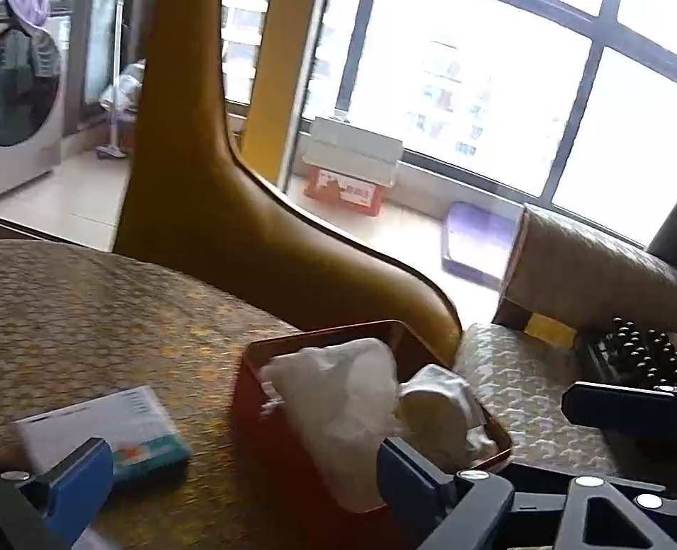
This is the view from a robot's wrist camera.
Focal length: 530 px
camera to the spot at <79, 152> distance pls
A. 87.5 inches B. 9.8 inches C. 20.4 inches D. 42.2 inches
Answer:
A
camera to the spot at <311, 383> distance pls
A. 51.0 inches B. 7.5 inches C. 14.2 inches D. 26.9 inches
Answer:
C
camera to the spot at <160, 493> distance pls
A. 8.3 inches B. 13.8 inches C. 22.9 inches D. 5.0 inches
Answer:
B
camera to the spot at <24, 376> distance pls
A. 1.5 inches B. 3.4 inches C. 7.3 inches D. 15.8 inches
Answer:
D
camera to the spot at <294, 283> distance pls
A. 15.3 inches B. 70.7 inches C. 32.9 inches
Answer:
C
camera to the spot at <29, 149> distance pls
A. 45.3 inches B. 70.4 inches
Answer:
B
